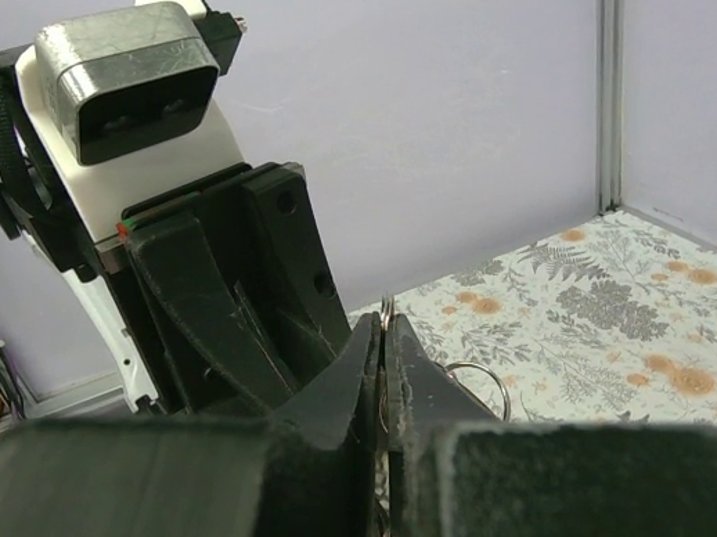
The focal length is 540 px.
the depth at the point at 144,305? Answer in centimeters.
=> Approximately 19.2 cm.
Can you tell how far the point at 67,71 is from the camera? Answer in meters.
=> 0.138 m from the camera.
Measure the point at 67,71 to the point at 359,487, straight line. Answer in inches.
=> Roughly 5.2 in.
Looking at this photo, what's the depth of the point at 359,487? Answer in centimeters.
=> The depth is 5.2 cm.
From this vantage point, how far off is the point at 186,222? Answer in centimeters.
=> It's about 17.2 cm away.
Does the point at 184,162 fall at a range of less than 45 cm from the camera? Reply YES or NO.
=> YES
